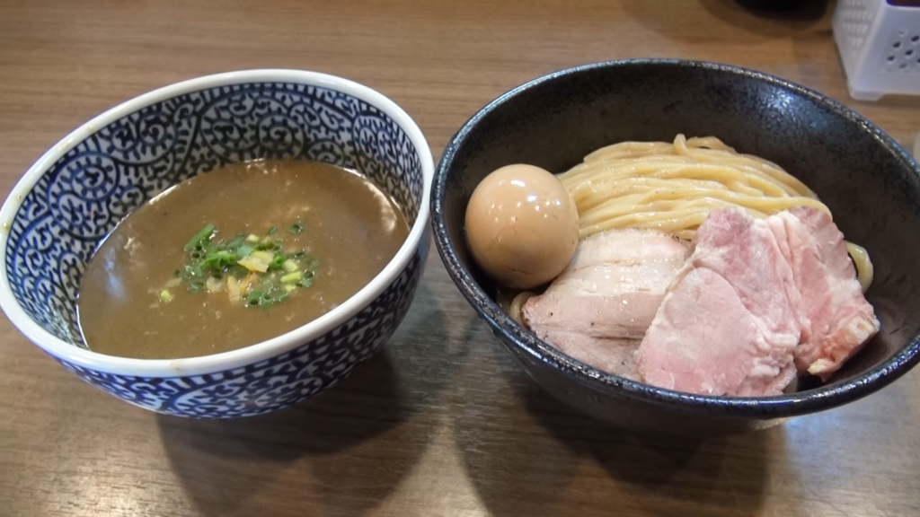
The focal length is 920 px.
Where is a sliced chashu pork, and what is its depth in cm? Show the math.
Location: (757, 307)
Opposite edges: (640, 366), (849, 261)
Size in pixels = √((849 - 640)² + (366 - 261)²) = 234 px
Real size ≈ 8.3 cm
Depth = focal length · real size / size in pixels = 920 · 8.3 / 234 = 32.6 cm
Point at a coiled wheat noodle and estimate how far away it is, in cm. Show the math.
Location: (684, 189)
Opposite edges: (560, 176), (866, 253)
Size in pixels = √((866 - 560)² + (253 - 176)²) = 316 px
Real size ≈ 13.2 cm
Depth = focal length · real size / size in pixels = 920 · 13.2 / 316 = 38.4 cm
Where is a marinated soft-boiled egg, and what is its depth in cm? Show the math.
Location: (522, 225)
Opposite edges: (511, 164), (532, 287)
Size in pixels = √((532 - 511)² + (287 - 164)²) = 125 px
Real size ≈ 4.6 cm
Depth = focal length · real size / size in pixels = 920 · 4.6 / 125 = 33.9 cm
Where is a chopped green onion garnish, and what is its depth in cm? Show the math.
Location: (243, 267)
Opposite edges: (154, 291), (317, 265)
Size in pixels = √((317 - 154)² + (291 - 265)²) = 165 px
Real size ≈ 6.3 cm
Depth = focal length · real size / size in pixels = 920 · 6.3 / 165 = 35.1 cm
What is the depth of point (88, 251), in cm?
36.1
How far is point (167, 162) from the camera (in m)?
0.384
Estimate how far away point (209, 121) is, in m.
0.386
